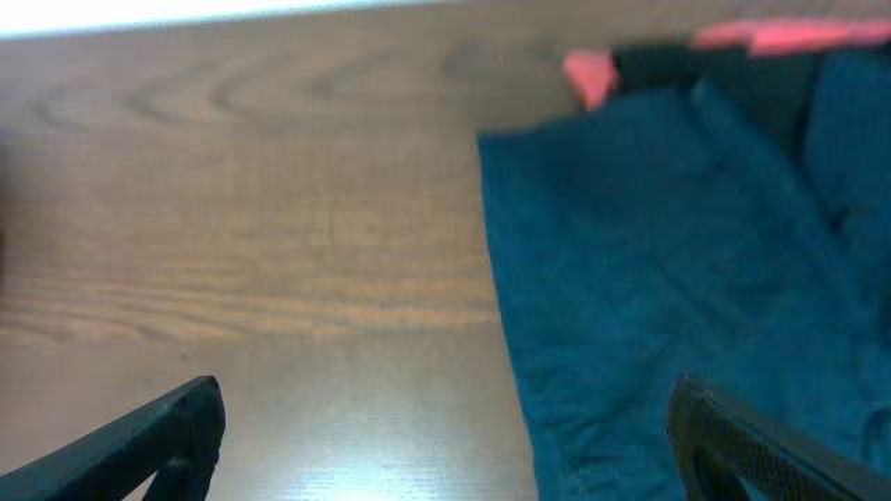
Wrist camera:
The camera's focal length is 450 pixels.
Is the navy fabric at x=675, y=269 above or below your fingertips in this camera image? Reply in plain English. The navy fabric at x=675, y=269 appears above the fingertips in the camera image.
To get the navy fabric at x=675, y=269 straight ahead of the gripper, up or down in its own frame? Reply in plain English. To aim directly at the navy fabric at x=675, y=269, the end effector must shift, in its own frame, down.
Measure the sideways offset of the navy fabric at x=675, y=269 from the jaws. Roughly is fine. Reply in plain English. Laterally, the navy fabric at x=675, y=269 lies away from the gripper tips by 189 millimeters right.
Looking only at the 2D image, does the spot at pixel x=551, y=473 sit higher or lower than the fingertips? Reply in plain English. In the 2D image, the spot at pixel x=551, y=473 appears lower than the fingertips.
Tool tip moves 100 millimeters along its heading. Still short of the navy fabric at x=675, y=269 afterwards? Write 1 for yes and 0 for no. 1
